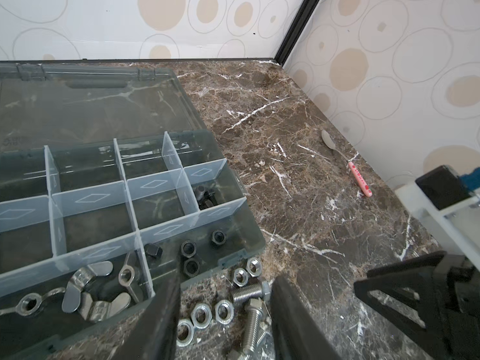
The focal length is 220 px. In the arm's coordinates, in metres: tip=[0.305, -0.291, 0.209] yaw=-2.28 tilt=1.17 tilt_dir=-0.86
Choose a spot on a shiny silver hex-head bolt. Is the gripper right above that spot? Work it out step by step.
Shiny silver hex-head bolt: pixel (256, 290)
Going straight down, the gripper lands at: (164, 329)
Gap right in the picture ≈ 0.106 m
Gap up in the picture ≈ 0.039 m
Picture right, in the arm's axes = (cos(yaw), sin(yaw)) = (cos(-2.28), sin(-2.28)) = (-0.651, -0.759)
Picture up, in the arm's axes = (-sin(yaw), cos(yaw)) = (0.759, -0.651)
Move = gap right × picture right + gap up × picture up = 0.106 × (-0.651, -0.759) + 0.039 × (0.759, -0.651) = (-0.039, -0.106) m
New position = tip + move = (0.305, -0.291) + (-0.039, -0.106) = (0.266, -0.397) m
Distance to move = √((-0.039)² + (-0.106)²) = 0.113 m
Lined up (within 0.02 m)? 0.113 ≥ 0.02, so no
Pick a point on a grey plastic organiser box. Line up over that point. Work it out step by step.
Grey plastic organiser box: pixel (52, 167)
Going straight down, the gripper lands at: (164, 329)
Gap right in the picture ≈ -0.160 m
Gap up in the picture ≈ 0.142 m
Picture right, in the arm's axes = (cos(yaw), sin(yaw)) = (cos(-2.28), sin(-2.28)) = (-0.651, -0.759)
Picture up, in the arm's axes = (-sin(yaw), cos(yaw)) = (0.759, -0.651)
Move = gap right × picture right + gap up × picture up = -0.160 × (-0.651, -0.759) + 0.142 × (0.759, -0.651) = (0.212, 0.029) m
New position = tip + move = (0.305, -0.291) + (0.212, 0.029) = (0.517, -0.262) m
Distance to move = √(0.212² + 0.029²) = 0.214 m
Lined up to begin with (within 0.02 m)? 0.214 ≥ 0.02, so no
